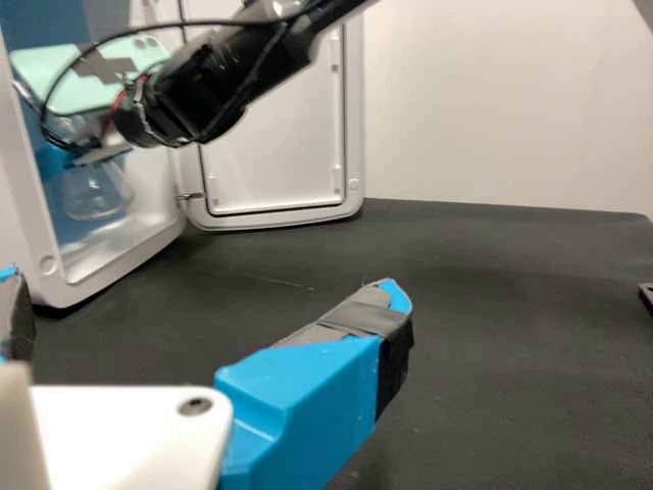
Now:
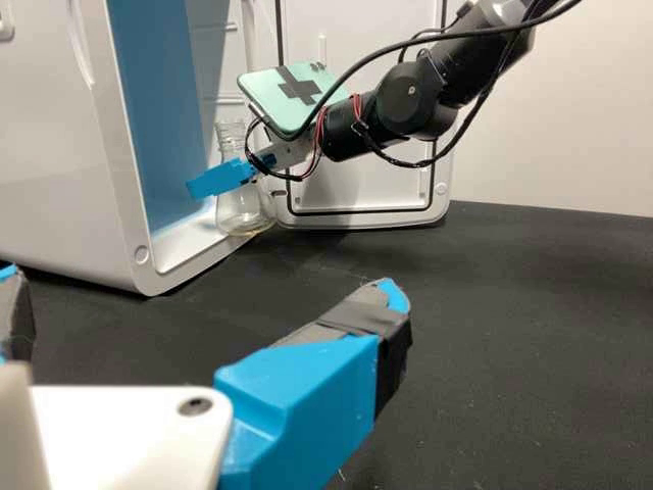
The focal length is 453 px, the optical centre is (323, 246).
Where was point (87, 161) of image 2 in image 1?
out of view
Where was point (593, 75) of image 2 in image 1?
[487, 71]
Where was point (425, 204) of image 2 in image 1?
[341, 199]
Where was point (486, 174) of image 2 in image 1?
[400, 167]
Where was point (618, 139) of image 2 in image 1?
[513, 129]
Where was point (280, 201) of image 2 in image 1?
[197, 204]
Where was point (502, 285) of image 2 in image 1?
[407, 271]
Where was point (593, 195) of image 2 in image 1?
[496, 182]
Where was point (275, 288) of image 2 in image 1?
[192, 290]
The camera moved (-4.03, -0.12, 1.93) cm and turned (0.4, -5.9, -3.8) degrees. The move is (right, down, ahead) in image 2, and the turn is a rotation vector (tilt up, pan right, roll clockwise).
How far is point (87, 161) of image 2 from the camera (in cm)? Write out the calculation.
Match in image 1: out of view, so can't triangulate
Estimated depth ≈ 36.9 cm
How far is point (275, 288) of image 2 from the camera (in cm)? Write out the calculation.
Match in image 1: (192, 290)
Lens distortion: small
Corrected for the turn = (192, 290) rotated by (-0.4, 5.9, 3.8) degrees = (239, 285)
Disparity in x = 239 - 275 = -36 px
Pixels from centre = 239 - 323 = -84 px
Depth = (focal length * move right - pixels from centre * move ahead) / disparity = (453 * (-4.03) - (-84) * 1.93) / (-36) = (-1825.59 - (-162.12)) / (-36) = -1663.47 / (-36) = 46.2 cm
